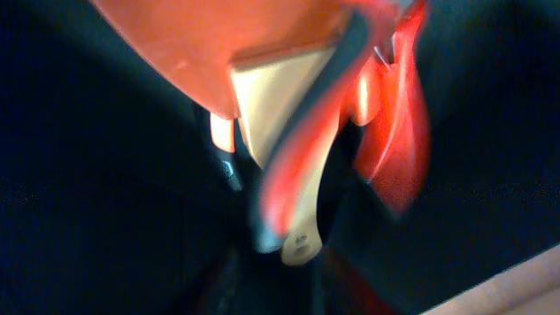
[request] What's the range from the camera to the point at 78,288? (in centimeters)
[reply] 8.3 cm
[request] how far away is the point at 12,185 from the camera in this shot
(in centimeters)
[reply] 8.7 cm
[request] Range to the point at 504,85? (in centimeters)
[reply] 15.0 cm
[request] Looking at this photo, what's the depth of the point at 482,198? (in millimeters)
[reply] 131 mm
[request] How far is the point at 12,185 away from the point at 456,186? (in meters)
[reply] 0.178 m
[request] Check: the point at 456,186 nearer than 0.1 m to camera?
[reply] no
